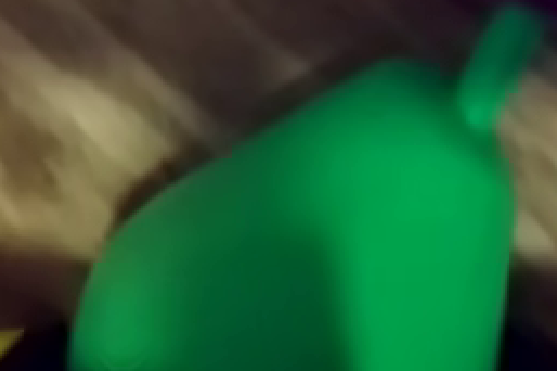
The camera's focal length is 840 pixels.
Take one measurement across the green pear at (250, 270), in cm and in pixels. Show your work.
Actual span ≈ 5.9 cm
Edge pixels: (104, 253), (506, 301)
Apparent span = √((506 − 104)² + (301 − 253)²) = 405 px
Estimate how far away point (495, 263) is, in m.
0.115
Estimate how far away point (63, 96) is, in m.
0.163
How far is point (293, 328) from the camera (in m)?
0.108
